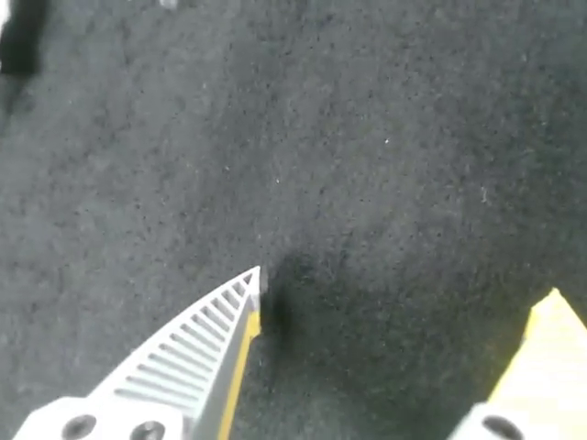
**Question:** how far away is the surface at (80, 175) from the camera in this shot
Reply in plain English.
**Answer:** The distance from the camera to the surface at (80, 175) is 138 millimetres.

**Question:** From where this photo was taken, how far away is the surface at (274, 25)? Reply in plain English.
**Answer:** The surface at (274, 25) is at a depth of 139 millimetres.

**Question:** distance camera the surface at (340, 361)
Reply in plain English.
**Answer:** Measured from the camera, the surface at (340, 361) is 134 millimetres away.

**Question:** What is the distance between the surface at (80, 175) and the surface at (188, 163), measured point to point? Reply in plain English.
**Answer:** Straight-line distance, the surface at (80, 175) to the surface at (188, 163): 36 millimetres.

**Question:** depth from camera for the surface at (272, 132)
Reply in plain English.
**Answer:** Relative to the camera, the surface at (272, 132) sits at a depth of 138 millimetres.

